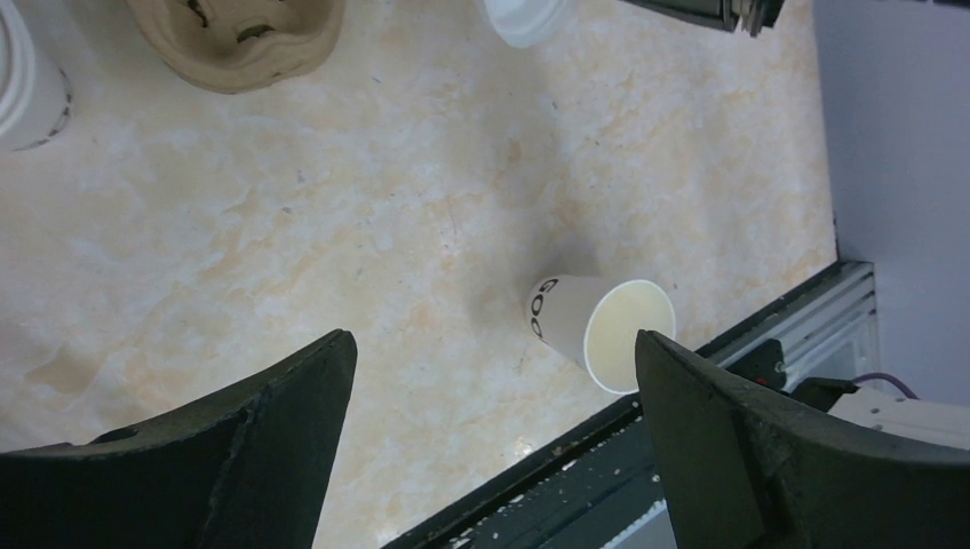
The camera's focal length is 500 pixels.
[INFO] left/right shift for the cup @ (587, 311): 67 millimeters to the right
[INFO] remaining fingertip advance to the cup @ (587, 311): 128 millimeters
